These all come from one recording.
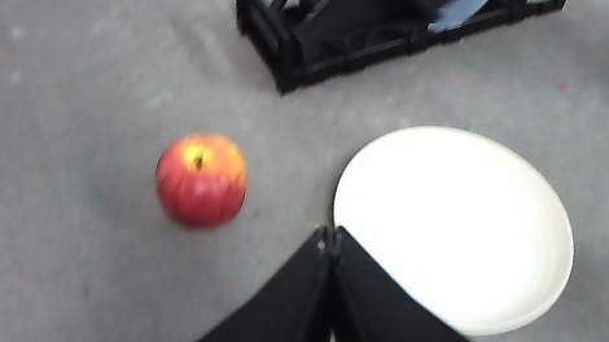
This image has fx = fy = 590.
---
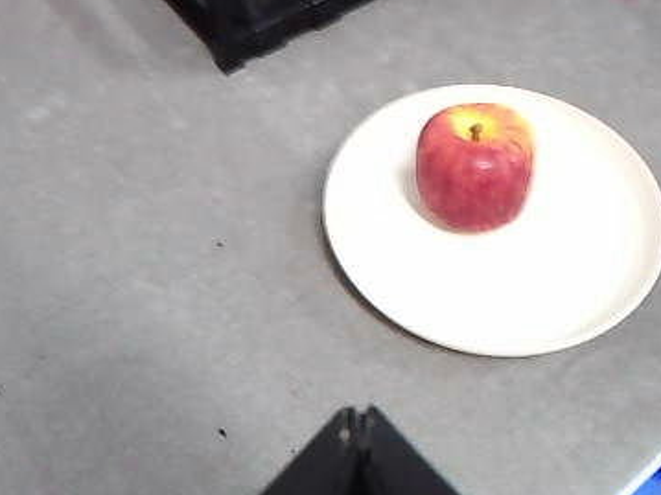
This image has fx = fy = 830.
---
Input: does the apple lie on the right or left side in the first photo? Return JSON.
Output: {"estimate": "left"}
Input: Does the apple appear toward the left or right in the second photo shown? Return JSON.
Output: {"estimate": "right"}
